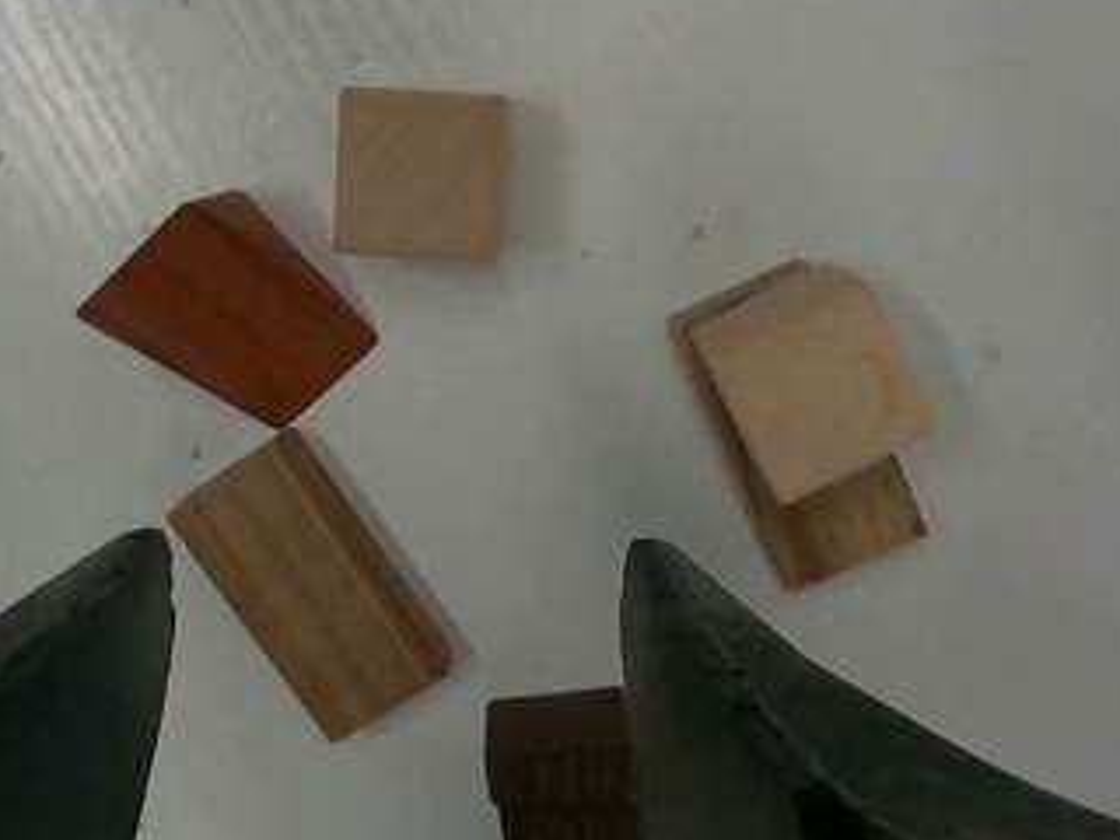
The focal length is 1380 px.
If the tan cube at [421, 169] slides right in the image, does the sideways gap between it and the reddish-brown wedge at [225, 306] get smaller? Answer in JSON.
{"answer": "no"}
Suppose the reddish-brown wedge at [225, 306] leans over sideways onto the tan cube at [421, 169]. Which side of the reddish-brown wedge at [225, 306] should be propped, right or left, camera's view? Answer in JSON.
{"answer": "right"}
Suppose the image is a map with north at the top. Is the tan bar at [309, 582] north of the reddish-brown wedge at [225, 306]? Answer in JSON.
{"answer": "no"}
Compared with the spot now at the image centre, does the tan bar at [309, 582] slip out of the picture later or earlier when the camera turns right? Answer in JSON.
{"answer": "earlier"}
